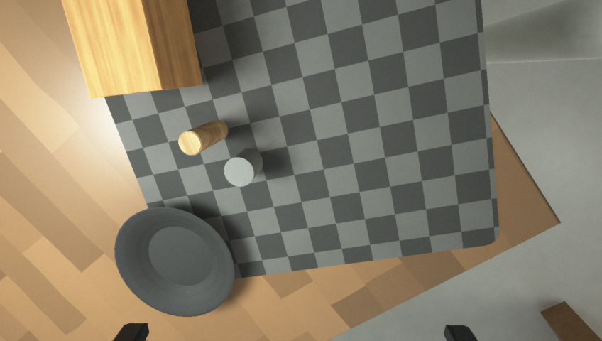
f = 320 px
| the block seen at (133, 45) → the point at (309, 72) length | 14.5 centimeters. |
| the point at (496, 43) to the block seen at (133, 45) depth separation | 40.1 centimeters. |
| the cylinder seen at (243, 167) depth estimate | 29.6 centimeters. |
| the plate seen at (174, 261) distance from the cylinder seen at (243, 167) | 16.7 centimeters. |
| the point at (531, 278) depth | 122.7 centimeters. |
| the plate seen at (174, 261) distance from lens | 37.6 centimeters. |
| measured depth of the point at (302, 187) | 33.2 centimeters. |
